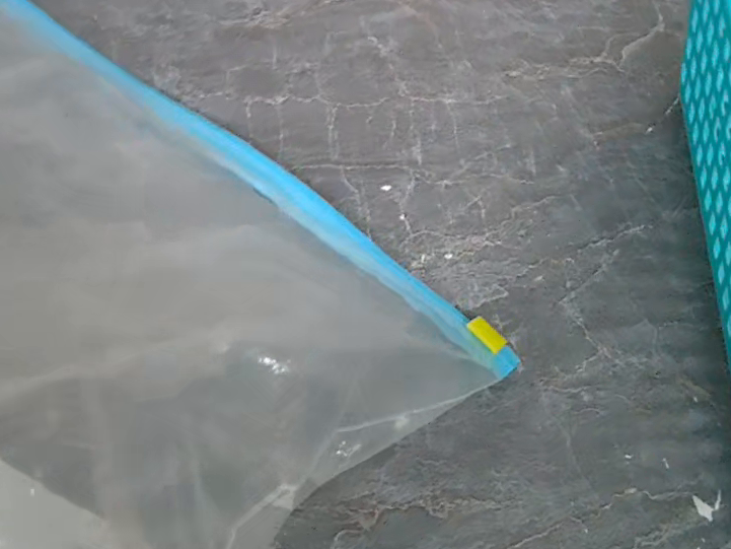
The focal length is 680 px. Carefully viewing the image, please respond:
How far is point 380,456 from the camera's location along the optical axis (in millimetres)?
231

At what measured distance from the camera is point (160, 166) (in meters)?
0.288

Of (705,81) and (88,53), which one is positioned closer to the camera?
(705,81)

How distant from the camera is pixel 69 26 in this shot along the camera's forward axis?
32.0cm

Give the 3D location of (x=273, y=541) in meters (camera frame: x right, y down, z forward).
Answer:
(-0.026, 0.077, 0.221)

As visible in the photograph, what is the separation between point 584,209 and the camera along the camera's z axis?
0.903 feet

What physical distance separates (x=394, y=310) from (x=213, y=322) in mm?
60

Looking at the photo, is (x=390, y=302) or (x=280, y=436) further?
(x=390, y=302)

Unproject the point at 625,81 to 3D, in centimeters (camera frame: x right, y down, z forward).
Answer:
(12.2, -8.5, 30.8)

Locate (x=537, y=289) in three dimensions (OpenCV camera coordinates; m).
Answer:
(0.067, 0.005, 0.258)

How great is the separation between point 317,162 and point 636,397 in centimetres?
15.0

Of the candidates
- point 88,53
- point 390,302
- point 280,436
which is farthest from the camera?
point 88,53

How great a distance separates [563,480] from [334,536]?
7.7cm

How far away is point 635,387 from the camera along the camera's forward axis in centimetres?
23.7

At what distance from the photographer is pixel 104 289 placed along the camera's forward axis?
263 mm

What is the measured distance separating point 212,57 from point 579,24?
0.163 meters

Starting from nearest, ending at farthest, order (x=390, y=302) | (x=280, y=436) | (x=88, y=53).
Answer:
(x=280, y=436) < (x=390, y=302) < (x=88, y=53)

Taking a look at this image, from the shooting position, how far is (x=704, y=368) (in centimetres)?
23.9

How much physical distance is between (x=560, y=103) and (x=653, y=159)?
0.158ft

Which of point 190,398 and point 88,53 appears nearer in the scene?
point 190,398

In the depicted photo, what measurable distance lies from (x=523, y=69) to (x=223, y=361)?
0.575 ft

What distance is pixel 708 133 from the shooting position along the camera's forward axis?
24.6cm

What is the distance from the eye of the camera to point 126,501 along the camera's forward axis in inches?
9.00
